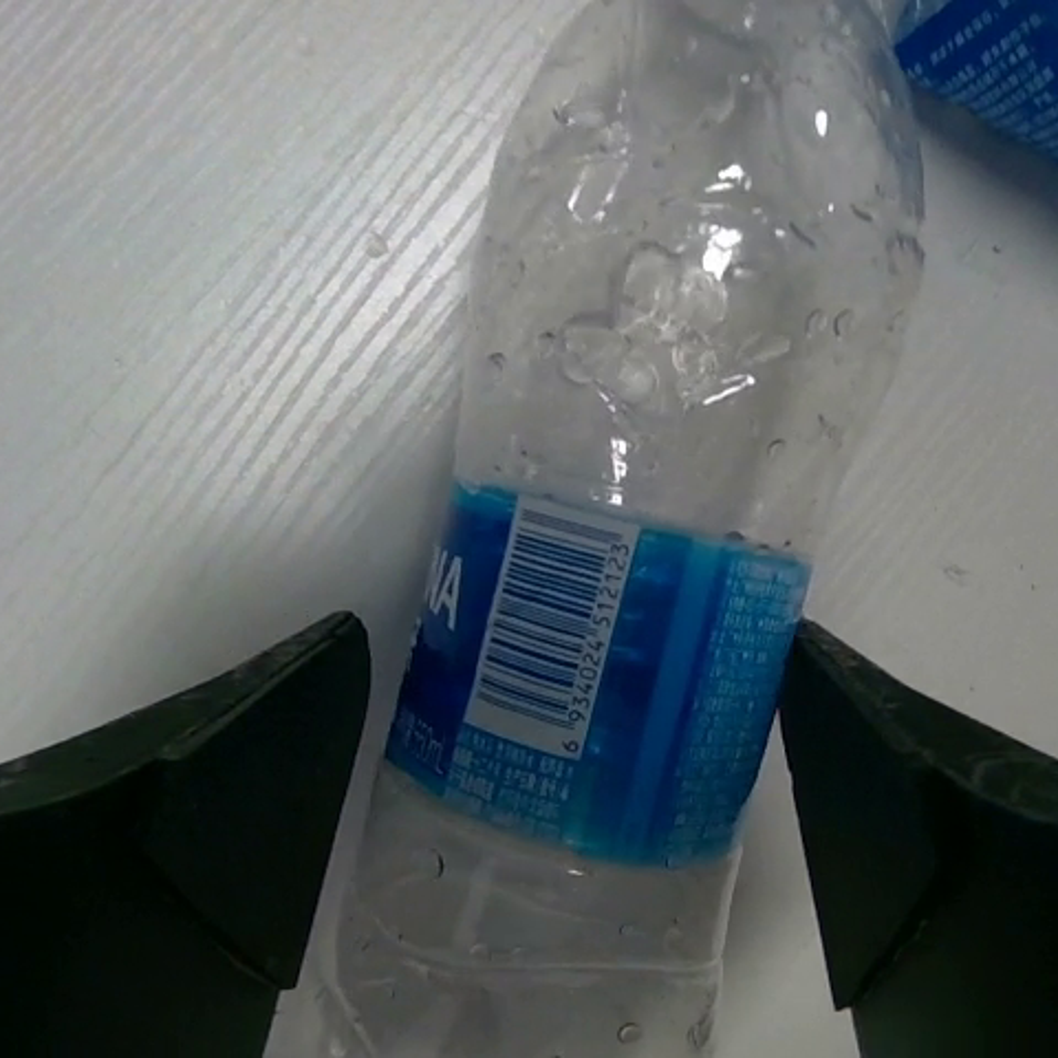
Seen from the camera, the blue label @ (589, 688) lies at a depth of 4.6 inches.
A gripper closing on the blue label @ (589, 688) needs an opening of about 2.1 inches.
The distance between the lens and the blue-labelled bottle @ (697, 276) is 5.1 inches.
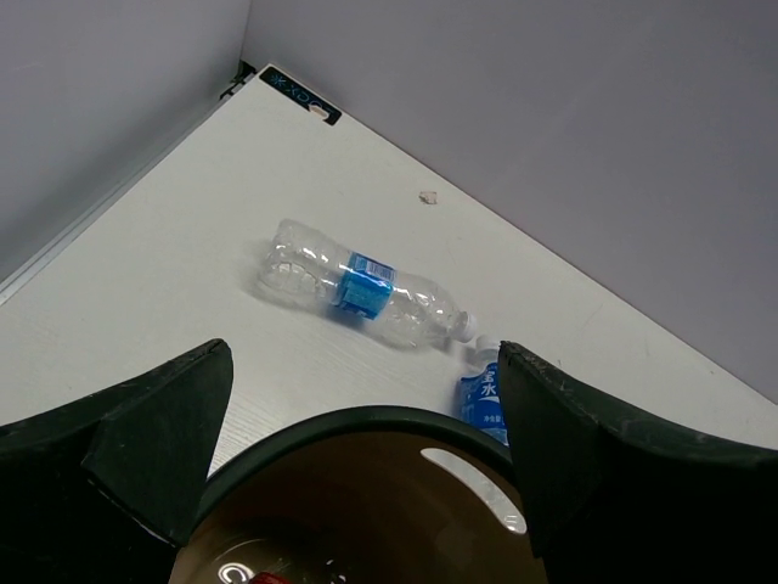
Seen from the camera, the blue label @ (366, 286) lies at a depth of 17.8 inches.
The distance between the lens and the white-capped bottle @ (309, 268) is 18.1 inches.
